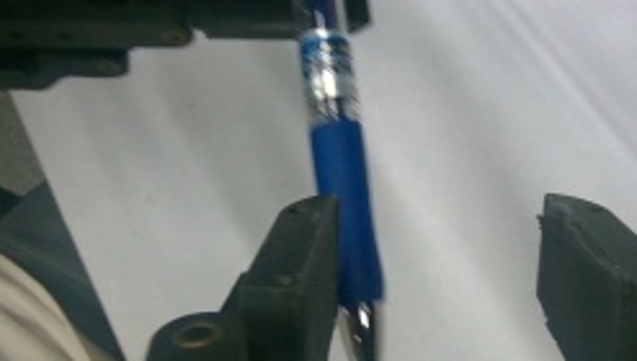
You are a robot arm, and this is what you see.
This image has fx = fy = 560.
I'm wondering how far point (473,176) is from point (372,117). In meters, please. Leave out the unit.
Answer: 0.044
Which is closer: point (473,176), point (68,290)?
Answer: point (473,176)
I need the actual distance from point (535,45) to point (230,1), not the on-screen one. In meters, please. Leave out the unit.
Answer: 0.113
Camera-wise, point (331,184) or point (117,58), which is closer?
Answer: point (331,184)
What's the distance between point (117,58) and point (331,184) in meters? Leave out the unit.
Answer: 0.073
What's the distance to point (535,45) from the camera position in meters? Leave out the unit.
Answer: 0.192
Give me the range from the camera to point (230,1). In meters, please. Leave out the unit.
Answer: 0.133
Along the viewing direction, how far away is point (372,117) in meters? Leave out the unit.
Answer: 0.209
